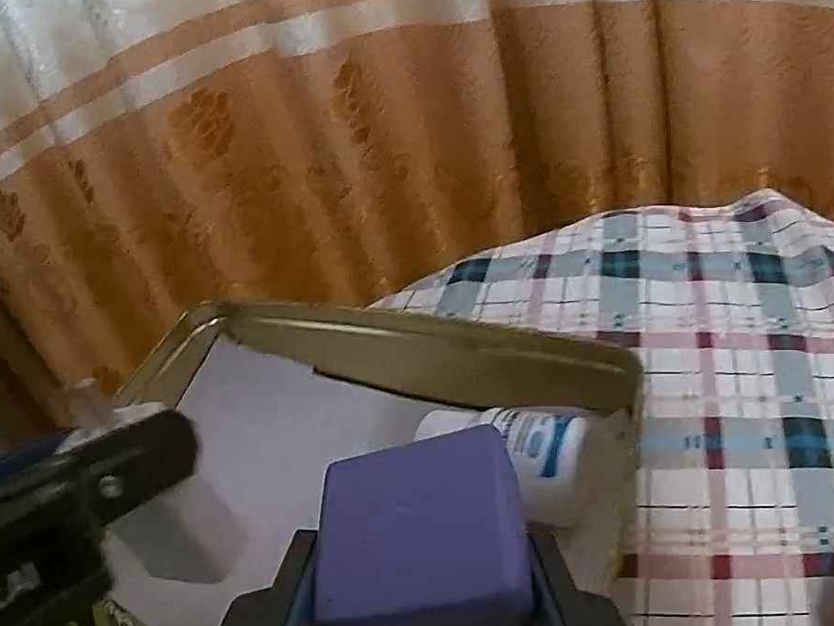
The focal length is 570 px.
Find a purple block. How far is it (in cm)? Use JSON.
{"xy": [423, 548], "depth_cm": 9.8}
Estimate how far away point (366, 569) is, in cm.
9.8
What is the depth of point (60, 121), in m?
0.512
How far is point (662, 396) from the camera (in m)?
0.224
